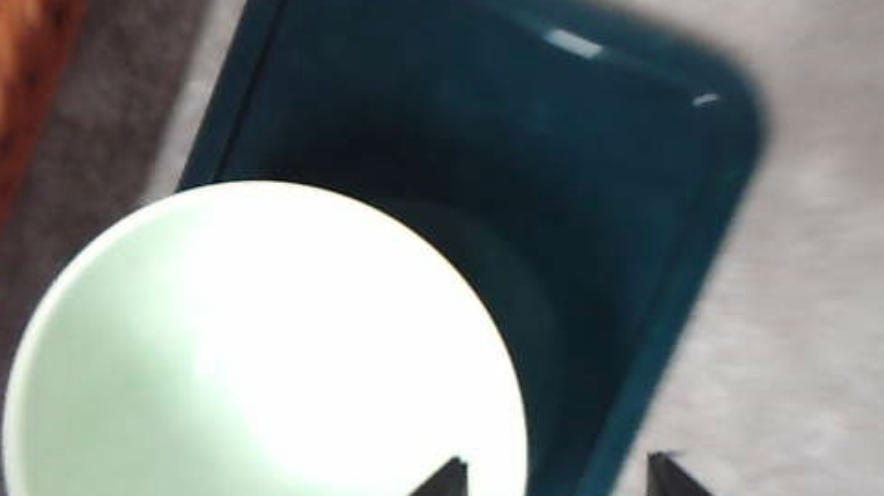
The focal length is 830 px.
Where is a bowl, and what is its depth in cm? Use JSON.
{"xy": [262, 428], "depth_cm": 25.8}
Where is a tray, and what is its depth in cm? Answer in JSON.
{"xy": [613, 214], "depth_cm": 25.4}
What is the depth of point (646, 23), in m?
0.247
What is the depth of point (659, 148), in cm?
25.1
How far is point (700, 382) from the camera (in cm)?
25.9
